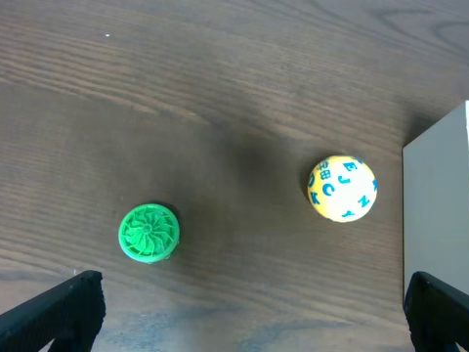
The breadth of the small green ridged disc is about 2.0 inches.
In this image, the depth of the yellow ball is roughly 11.2 inches.
To grasp the yellow ball, the gripper must open about 2.5 inches.
